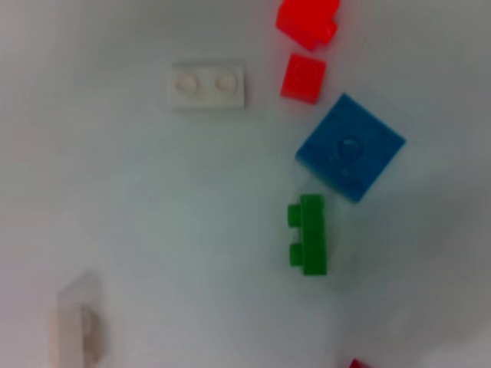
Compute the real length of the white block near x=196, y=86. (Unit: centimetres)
3.2 cm.

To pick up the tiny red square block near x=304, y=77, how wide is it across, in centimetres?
1.6 cm.

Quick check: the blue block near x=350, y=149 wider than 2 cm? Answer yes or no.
Yes.

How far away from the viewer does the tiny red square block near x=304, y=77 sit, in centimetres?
19.2 cm.

